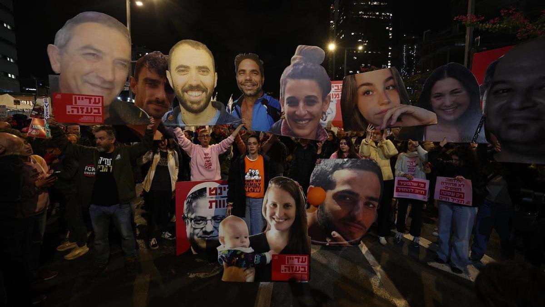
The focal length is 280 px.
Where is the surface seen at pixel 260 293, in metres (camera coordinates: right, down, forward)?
(-0.17, 1.99, 3.93)

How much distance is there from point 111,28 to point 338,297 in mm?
4876

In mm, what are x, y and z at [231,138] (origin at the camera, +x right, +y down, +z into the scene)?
(-730, -274, 4887)

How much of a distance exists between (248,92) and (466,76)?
313 cm

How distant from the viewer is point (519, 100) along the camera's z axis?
365cm

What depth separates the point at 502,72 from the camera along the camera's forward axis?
379 cm

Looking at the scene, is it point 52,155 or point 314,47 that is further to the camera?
point 52,155

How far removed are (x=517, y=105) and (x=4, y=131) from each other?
6.72 metres

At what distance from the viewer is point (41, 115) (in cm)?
620

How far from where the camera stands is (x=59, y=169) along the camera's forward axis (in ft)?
17.6

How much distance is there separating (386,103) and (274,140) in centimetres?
196

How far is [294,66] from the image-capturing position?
157 inches

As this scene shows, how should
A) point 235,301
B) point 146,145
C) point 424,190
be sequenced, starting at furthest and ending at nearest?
1. point 424,190
2. point 146,145
3. point 235,301

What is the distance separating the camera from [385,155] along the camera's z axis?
19.4 ft

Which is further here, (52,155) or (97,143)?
(52,155)

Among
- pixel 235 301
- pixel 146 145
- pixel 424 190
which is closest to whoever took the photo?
pixel 235 301

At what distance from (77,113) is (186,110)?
1.41 metres

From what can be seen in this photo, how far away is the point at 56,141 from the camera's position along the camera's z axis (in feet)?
13.7

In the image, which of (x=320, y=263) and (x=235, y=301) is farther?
(x=320, y=263)

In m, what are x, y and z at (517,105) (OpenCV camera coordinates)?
(3.26, -0.64, 3.66)

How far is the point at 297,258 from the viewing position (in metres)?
3.93

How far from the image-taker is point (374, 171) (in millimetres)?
4277

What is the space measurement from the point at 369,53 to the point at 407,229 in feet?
261
